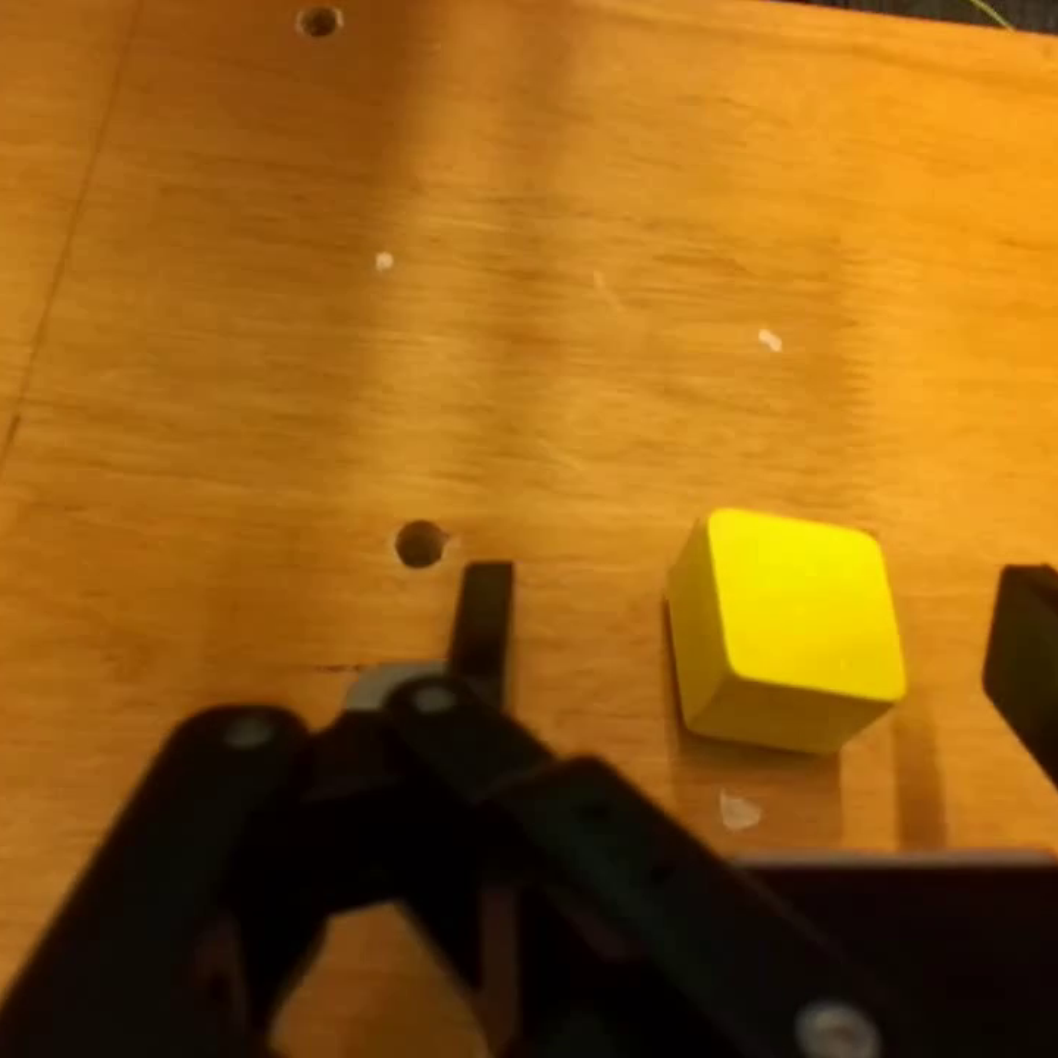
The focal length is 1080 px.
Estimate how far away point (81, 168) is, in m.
0.25
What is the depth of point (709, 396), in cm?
23.9
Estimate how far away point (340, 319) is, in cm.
23.9
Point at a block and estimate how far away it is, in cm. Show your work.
Pixel: (811, 606)
Endpoints: (667, 615), (901, 650)
Apparent span = √((901 - 667)² + (650 - 615)²) = 237 px
Actual span ≈ 4.4 cm
Distance from the camera = focal length × actual span / apparent span = 1080 × 4.4 / 237 = 20.1 cm
